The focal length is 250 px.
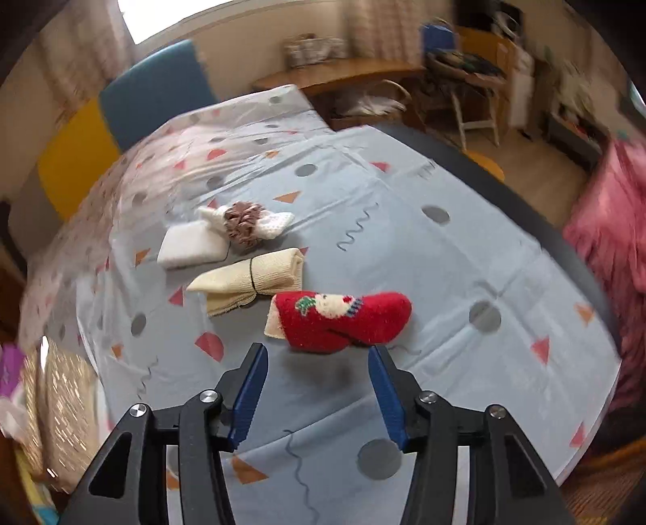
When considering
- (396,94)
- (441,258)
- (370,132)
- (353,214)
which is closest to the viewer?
(441,258)

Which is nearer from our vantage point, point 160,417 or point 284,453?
point 160,417

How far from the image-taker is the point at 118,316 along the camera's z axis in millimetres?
255

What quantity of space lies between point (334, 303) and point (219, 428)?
115mm

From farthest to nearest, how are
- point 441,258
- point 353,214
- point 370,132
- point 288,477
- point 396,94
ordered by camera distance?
point 396,94
point 370,132
point 353,214
point 441,258
point 288,477

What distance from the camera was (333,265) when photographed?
230 mm

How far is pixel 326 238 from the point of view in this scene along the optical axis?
0.25 m

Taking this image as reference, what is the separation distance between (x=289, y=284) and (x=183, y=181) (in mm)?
286

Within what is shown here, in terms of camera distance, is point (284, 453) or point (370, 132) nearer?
point (284, 453)

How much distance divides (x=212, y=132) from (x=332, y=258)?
0.46 meters

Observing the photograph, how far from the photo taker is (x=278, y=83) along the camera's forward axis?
2.095ft

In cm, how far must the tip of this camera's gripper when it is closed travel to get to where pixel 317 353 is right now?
6.3

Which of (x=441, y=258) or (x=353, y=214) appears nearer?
(x=441, y=258)

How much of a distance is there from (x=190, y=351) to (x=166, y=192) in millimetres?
267

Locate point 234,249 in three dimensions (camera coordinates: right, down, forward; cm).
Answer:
(-9.4, -3.6, 26.9)

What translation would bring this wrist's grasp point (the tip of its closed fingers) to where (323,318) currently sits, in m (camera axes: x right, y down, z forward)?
(0.003, -0.012, 0.034)

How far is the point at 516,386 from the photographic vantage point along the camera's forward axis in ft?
0.44

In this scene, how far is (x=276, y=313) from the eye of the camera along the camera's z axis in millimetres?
181

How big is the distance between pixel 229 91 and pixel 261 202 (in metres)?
0.97

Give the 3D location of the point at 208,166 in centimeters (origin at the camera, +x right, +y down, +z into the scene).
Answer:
(-18.5, -19.5, 36.0)

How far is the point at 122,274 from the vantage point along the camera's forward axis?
276 mm

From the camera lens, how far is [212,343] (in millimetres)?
212

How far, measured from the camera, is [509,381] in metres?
0.14

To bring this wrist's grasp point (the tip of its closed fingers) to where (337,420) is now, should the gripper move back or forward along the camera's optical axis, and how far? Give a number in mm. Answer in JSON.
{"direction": "forward", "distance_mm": 28}

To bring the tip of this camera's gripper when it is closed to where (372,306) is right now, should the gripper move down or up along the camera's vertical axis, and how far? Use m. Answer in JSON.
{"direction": "up", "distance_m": 0.020}

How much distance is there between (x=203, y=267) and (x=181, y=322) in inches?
2.72

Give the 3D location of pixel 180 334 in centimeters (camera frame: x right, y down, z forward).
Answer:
(-14.2, 5.5, 22.5)
